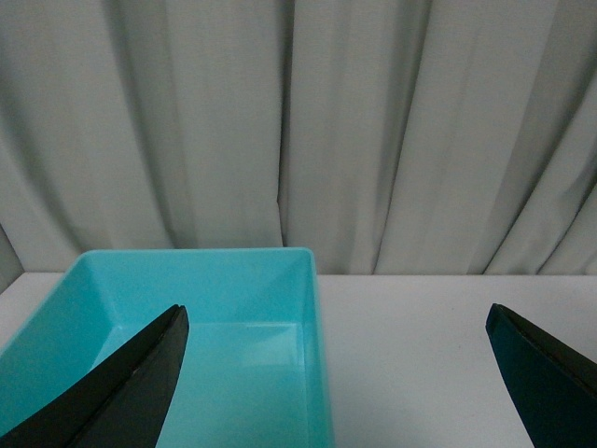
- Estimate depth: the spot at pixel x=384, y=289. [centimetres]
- 49.2 cm
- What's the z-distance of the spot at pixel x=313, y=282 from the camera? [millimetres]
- 346 mm
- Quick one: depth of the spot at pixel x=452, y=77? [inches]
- 14.1 in
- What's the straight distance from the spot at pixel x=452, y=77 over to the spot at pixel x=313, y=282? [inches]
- 9.4 in
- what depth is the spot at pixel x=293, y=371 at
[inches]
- 15.1 in
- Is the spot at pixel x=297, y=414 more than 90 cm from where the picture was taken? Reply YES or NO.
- NO
